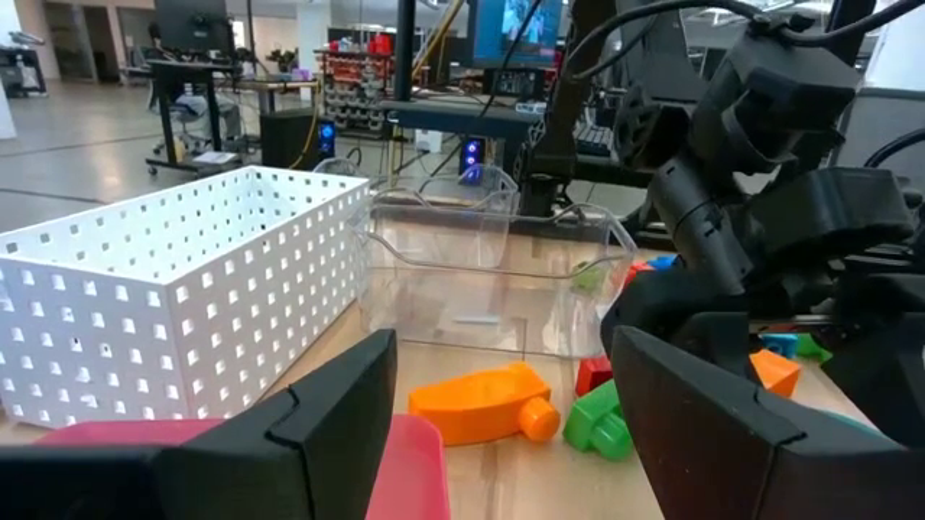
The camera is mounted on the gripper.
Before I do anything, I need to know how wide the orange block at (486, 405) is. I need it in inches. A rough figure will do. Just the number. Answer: 2
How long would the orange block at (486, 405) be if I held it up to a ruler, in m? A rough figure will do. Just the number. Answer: 0.09
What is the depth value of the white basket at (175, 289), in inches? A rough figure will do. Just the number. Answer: 10
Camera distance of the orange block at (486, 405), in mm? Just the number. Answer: 315
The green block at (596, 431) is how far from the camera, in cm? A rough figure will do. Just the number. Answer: 31
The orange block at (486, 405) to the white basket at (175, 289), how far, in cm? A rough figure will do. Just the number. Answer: 20
